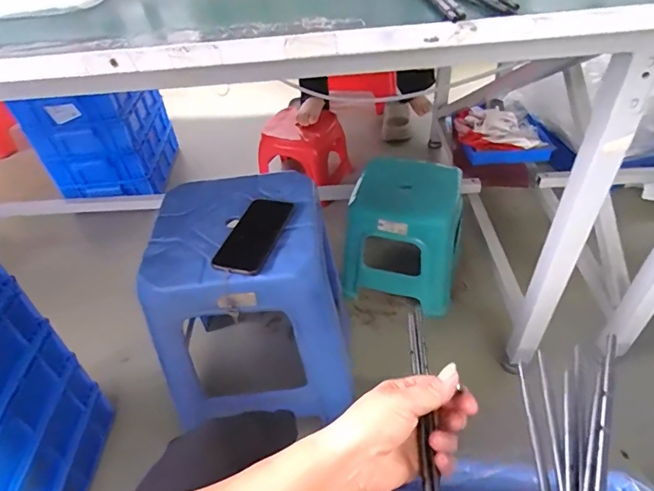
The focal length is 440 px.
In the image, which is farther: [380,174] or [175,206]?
[380,174]

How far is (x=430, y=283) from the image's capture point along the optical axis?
40.71 inches

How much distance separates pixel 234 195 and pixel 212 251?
0.153 metres

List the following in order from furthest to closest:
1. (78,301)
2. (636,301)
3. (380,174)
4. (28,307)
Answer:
(78,301), (380,174), (636,301), (28,307)

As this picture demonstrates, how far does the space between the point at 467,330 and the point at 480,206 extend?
1.150 feet

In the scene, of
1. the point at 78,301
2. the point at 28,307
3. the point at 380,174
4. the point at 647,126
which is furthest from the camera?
the point at 78,301

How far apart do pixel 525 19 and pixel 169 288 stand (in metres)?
0.536

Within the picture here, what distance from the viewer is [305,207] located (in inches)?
29.07

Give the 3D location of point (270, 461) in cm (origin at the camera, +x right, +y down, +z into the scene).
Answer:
(-4.5, 17.0, 34.4)

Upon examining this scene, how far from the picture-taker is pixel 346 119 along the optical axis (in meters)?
1.682

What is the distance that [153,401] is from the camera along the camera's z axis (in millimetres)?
970

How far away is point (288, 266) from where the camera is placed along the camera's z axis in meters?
0.639

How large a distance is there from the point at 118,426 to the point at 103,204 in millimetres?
693

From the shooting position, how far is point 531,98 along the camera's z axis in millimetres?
1432

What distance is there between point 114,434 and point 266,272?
615 mm

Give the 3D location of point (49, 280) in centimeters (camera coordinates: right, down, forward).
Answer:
(-97.9, 12.4, 154.0)

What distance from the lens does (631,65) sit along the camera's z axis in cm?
50.3

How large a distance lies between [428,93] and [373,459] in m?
1.506

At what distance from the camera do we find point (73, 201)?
1338mm

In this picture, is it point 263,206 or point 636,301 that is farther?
point 636,301

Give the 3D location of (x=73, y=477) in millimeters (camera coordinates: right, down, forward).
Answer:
(-457, 417, 784)

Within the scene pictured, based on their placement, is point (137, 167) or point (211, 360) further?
point (137, 167)

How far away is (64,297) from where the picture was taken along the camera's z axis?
1.583 metres
